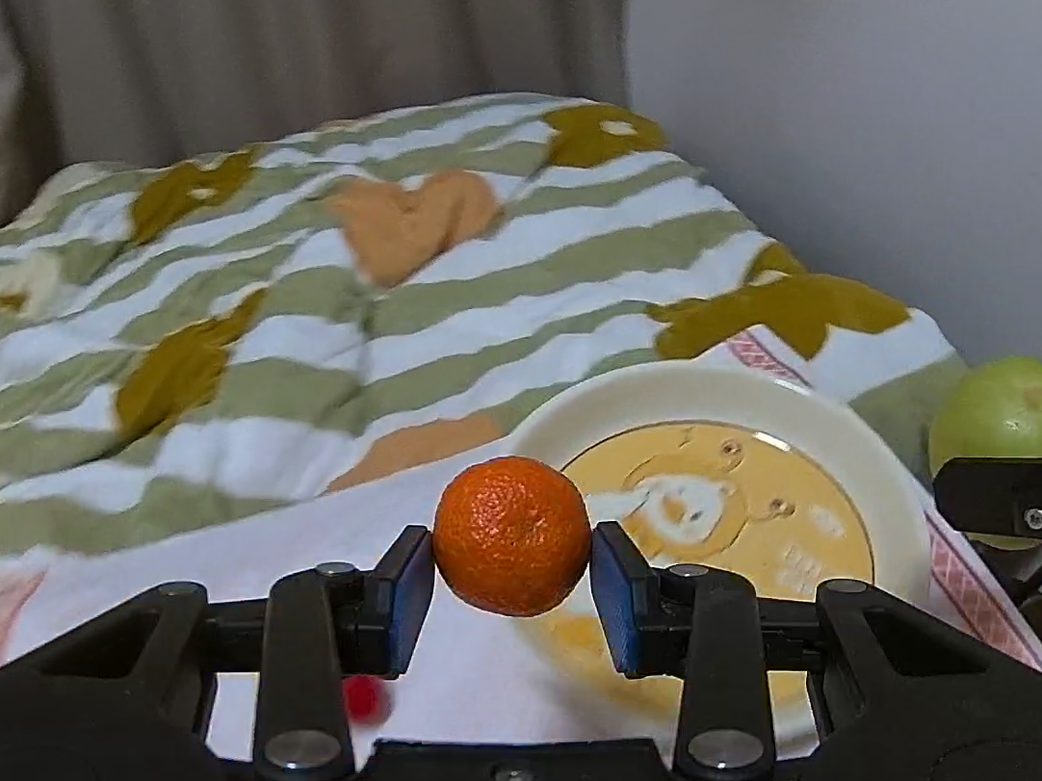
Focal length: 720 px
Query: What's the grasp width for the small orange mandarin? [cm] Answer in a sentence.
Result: My estimate is 3.1 cm.
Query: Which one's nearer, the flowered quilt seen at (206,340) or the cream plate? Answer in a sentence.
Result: The closer one is the cream plate.
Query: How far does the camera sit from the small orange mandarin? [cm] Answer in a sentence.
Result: I'd say 14.0 cm.
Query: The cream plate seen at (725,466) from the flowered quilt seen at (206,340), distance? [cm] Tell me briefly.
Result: Close to 58.8 cm.
